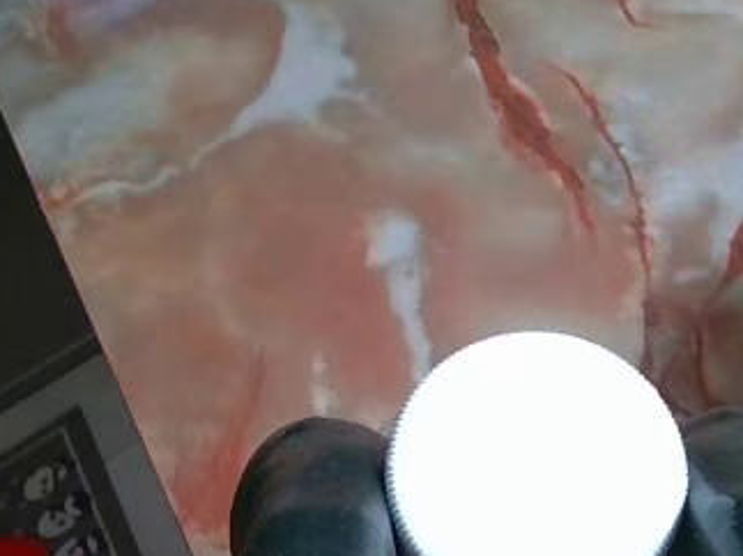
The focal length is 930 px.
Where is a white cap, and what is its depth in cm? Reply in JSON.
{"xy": [534, 476], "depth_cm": 8.4}
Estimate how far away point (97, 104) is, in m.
0.292
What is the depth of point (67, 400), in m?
1.046
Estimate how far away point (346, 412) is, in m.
0.241
